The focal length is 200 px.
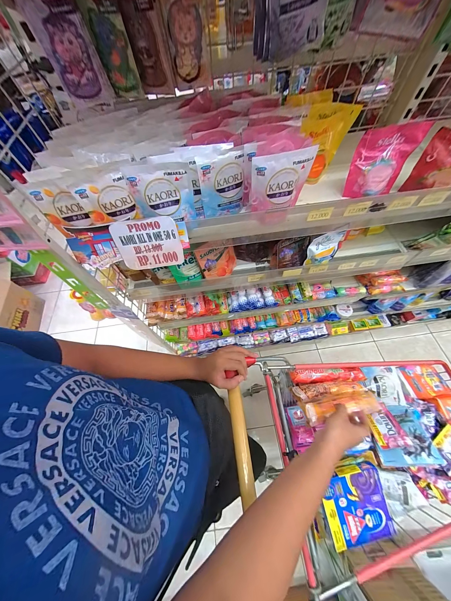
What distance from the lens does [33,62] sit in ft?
1.447

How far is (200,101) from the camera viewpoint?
0.473 meters

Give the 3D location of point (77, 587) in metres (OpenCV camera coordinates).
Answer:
(-0.098, 0.190, 0.131)

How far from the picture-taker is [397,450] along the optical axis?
489mm

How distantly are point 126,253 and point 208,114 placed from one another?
1.184ft

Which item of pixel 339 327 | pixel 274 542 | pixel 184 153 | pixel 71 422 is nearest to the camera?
pixel 71 422

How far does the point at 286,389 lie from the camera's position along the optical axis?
57.5 centimetres

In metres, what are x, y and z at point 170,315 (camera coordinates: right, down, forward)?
(-0.232, 0.062, 0.842)

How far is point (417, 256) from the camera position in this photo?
637mm

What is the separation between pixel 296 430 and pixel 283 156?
22.74 inches

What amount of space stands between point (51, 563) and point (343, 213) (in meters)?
0.607

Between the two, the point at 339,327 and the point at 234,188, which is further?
the point at 339,327

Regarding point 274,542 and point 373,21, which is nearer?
point 274,542

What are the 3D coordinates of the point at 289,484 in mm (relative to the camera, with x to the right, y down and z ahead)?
(100, 289, 312)

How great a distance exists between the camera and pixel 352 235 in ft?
2.242

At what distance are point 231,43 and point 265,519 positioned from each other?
3.161ft

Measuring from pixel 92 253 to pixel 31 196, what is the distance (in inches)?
5.01

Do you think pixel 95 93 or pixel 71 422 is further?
pixel 95 93

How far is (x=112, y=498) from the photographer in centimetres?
18.7

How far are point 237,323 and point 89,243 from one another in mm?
749

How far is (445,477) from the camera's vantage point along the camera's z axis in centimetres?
49.4

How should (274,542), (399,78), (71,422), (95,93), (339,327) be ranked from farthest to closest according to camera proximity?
(339,327) → (399,78) → (95,93) → (274,542) → (71,422)

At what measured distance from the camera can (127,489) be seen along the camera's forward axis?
210 millimetres
